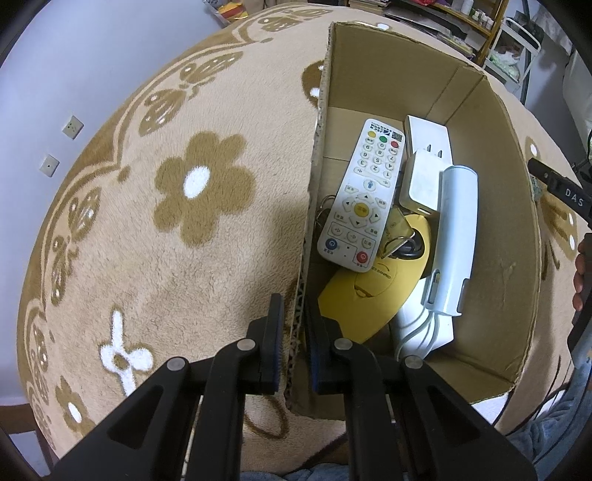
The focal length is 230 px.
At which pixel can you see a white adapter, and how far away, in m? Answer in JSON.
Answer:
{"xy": [422, 181], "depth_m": 0.158}

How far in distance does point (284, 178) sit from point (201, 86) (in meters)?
0.209

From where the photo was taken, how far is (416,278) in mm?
146

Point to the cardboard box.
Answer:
(518, 229)

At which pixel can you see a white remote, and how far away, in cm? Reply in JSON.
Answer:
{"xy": [361, 196], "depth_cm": 16.6}

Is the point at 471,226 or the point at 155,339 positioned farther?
the point at 155,339

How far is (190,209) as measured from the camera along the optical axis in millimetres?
203

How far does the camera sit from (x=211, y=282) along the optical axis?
7.35 inches

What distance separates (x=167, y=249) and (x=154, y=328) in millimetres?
79

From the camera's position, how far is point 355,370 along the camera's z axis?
66 millimetres

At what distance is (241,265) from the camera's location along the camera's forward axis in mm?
188

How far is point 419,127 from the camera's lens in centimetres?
18.7

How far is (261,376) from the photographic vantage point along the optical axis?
68 mm

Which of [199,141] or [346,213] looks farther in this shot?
[199,141]

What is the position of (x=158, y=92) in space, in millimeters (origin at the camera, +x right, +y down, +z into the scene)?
(-222, -246, 267)

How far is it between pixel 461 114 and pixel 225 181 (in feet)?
0.815

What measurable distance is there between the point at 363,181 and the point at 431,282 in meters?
0.092

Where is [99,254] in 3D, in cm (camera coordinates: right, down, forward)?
(-23.1, 1.5, 20.0)

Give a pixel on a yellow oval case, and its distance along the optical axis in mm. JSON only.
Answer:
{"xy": [366, 296], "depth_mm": 148}

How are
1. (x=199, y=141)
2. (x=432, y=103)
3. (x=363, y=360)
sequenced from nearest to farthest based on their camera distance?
(x=363, y=360) < (x=432, y=103) < (x=199, y=141)

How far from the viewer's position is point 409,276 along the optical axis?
0.483 ft
